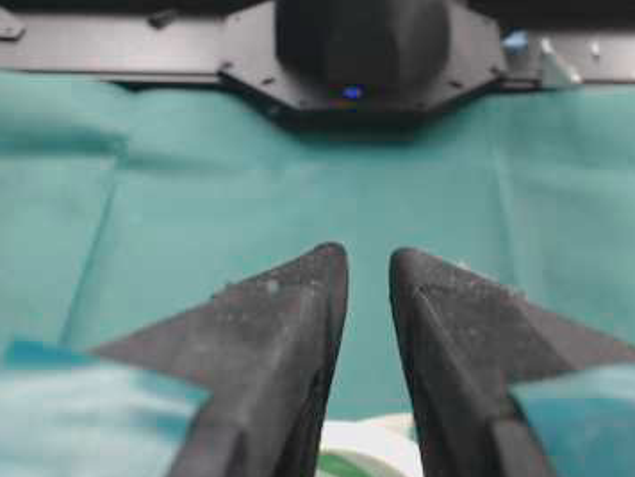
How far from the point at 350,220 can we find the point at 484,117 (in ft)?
0.49

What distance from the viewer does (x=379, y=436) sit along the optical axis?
0.44m

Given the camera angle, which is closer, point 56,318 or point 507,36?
point 56,318

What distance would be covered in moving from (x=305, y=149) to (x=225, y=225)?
97mm

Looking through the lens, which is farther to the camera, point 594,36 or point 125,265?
point 594,36

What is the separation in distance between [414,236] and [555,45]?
28.9 centimetres

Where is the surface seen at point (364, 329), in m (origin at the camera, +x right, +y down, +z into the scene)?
(0.024, 0.046, 0.569)

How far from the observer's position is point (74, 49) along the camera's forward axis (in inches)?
33.31

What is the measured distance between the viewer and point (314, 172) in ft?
2.28

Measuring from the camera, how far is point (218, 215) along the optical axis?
2.155 feet

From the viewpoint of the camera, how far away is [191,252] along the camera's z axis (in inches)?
24.59

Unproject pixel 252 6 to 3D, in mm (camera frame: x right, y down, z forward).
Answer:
(-52, -185, 904)

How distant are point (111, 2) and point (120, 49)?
0.266 feet

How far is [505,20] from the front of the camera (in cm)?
88.5

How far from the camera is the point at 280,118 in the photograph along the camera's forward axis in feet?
2.42

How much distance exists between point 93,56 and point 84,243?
248mm

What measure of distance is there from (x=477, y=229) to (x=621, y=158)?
0.413 feet

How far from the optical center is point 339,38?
0.73 meters

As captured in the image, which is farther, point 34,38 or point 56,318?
point 34,38

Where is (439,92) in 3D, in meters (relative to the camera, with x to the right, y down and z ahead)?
(0.080, -0.096, 0.742)

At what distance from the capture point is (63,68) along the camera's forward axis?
0.81 metres
